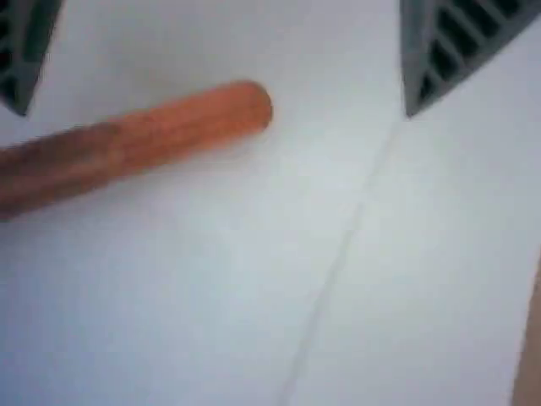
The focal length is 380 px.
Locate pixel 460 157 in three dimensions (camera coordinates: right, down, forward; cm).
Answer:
(6.7, -1.6, 13.5)

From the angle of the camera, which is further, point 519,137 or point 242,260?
point 242,260

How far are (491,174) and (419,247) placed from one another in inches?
1.43

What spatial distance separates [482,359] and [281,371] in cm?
9.0

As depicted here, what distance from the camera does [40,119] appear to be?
20.0 cm

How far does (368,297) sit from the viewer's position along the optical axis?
6.37 inches

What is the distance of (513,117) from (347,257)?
0.078m

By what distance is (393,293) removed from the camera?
6.19 inches

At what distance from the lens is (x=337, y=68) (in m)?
0.143

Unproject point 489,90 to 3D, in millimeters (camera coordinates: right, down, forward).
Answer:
(73, -38, 127)

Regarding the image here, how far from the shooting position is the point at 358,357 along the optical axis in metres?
0.171

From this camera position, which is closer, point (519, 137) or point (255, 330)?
point (519, 137)

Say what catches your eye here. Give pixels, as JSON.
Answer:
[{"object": "loose bolt", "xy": [136, 144]}]

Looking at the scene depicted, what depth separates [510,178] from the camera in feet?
0.431

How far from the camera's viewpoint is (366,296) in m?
0.162

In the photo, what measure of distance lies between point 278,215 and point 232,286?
0.149 feet

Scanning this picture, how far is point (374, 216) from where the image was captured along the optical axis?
0.497ft
